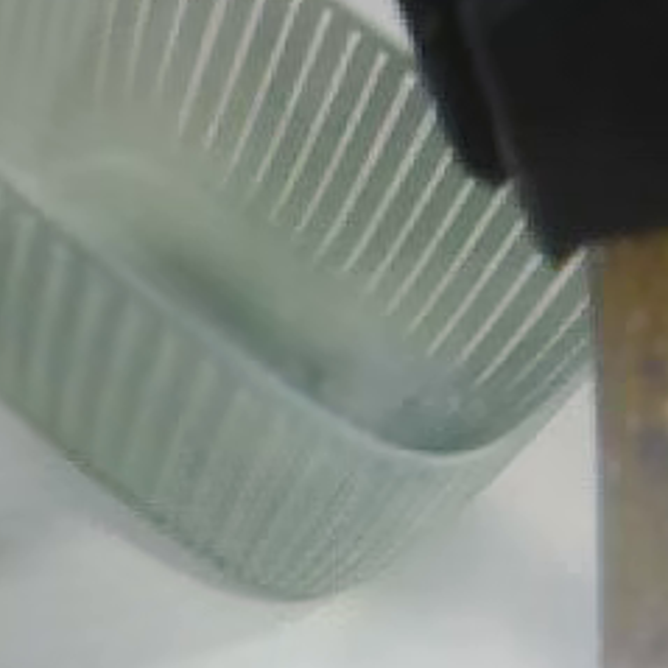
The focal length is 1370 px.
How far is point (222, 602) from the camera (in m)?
0.40
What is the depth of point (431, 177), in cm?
45.9
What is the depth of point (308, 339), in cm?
48.3
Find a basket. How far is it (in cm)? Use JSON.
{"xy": [174, 389], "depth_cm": 35.0}
